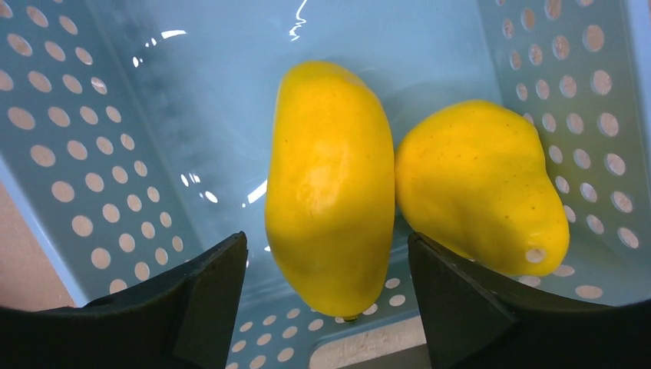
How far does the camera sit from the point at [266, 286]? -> Roughly 20.8cm
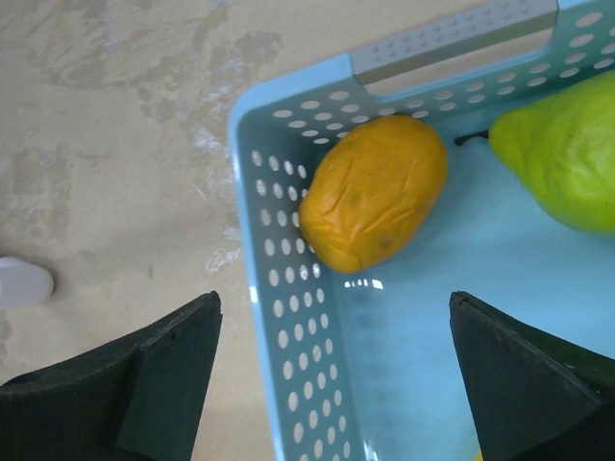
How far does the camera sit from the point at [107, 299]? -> Roughly 34.5cm
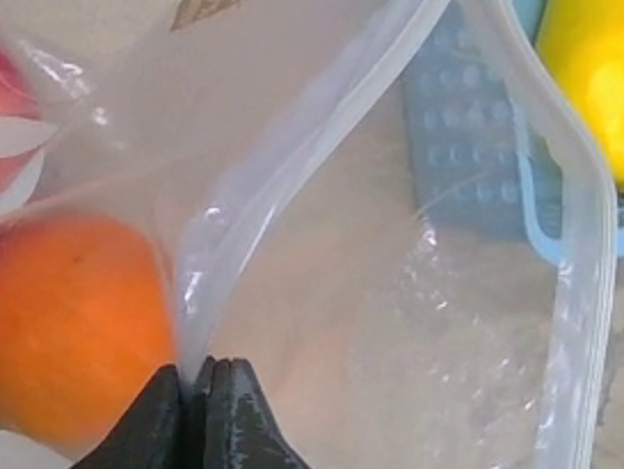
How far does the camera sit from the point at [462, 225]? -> Roughly 41.9cm
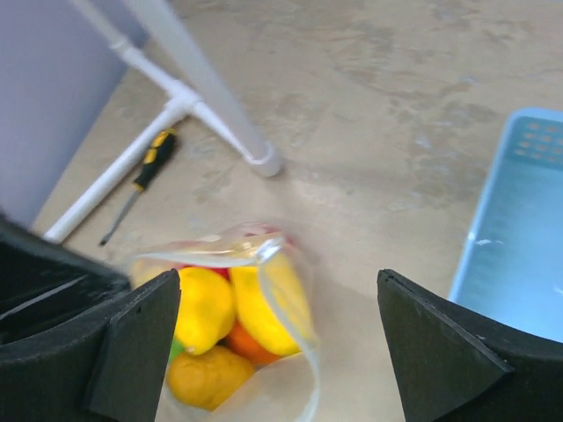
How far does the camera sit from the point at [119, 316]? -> Roughly 9.5cm
